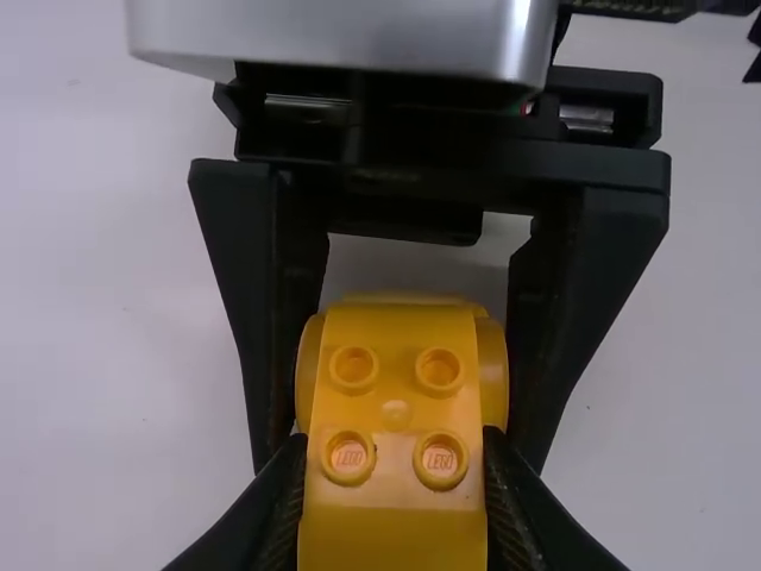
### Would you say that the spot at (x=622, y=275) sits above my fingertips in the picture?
yes

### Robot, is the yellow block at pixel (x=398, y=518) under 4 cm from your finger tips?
yes

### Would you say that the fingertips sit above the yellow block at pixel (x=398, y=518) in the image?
yes

